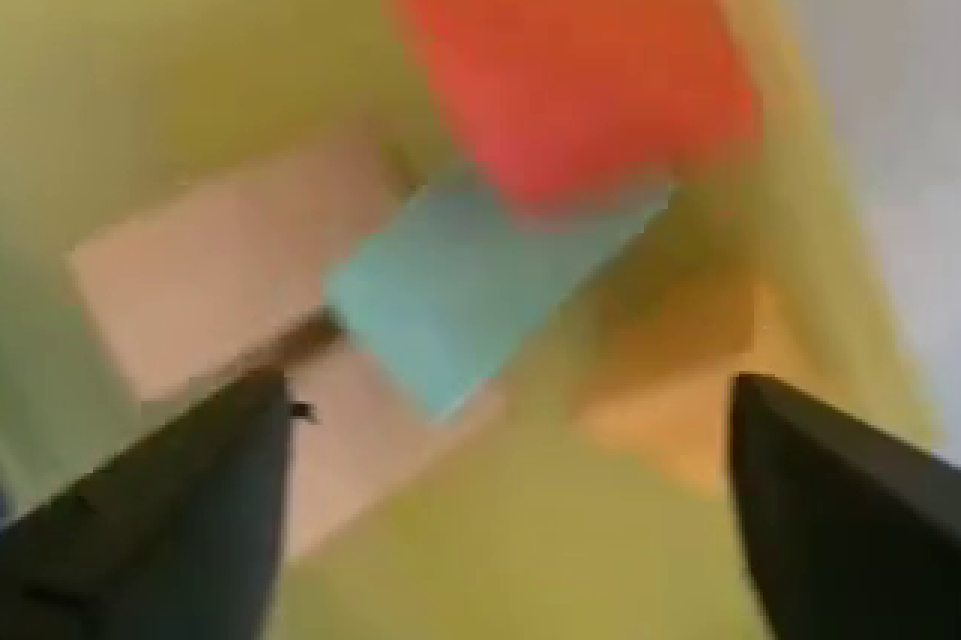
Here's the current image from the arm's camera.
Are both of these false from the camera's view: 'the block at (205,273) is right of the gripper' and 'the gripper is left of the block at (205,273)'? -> yes
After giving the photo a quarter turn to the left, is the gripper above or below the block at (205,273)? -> above
